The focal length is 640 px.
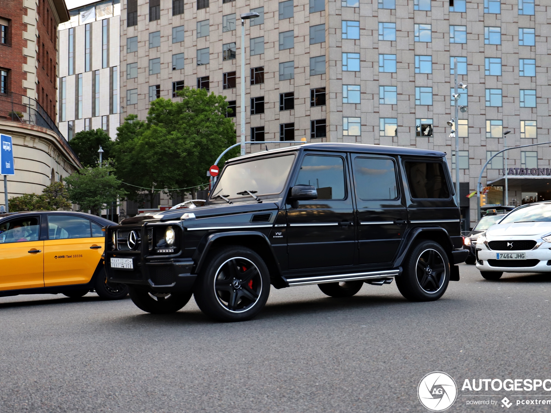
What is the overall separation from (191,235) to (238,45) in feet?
176

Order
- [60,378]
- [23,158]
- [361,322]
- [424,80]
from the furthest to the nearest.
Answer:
[424,80]
[23,158]
[361,322]
[60,378]

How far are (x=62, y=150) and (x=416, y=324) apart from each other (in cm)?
2975

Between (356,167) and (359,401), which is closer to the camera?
(359,401)

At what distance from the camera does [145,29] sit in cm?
6601

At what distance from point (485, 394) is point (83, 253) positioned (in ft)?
25.7

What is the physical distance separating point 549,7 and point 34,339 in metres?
59.1

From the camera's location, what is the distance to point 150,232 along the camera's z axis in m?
7.23

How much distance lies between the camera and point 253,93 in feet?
190

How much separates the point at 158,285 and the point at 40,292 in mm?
3902

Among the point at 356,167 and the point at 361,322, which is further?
the point at 356,167

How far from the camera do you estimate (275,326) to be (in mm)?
7082

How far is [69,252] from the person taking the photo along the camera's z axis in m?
10.4

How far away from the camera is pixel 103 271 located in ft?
34.7

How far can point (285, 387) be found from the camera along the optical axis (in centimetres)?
438

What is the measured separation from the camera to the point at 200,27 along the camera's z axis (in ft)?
202

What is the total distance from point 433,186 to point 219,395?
6288 millimetres

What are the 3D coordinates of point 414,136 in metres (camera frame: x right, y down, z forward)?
(11.77, -5.94, 53.74)

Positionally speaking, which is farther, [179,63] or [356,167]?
[179,63]

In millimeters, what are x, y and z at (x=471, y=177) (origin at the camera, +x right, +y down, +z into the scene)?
(16737, -2515, 54445)

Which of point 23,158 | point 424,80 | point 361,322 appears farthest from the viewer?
point 424,80

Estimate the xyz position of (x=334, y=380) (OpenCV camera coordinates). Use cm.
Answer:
(42, 125, 456)

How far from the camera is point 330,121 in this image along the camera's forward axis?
52394 mm
